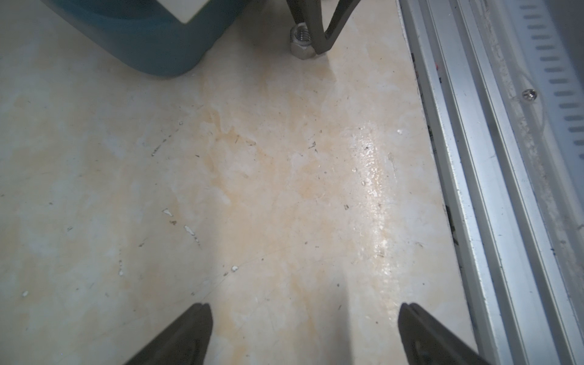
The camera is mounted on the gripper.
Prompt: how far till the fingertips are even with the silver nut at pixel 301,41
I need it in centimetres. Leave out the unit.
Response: 14.8

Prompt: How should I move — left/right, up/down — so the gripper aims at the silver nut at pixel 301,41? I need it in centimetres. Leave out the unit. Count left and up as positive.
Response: [-0.2, 11.8]

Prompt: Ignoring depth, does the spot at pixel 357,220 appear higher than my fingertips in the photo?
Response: yes

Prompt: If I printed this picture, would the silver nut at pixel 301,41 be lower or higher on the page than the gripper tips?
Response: higher

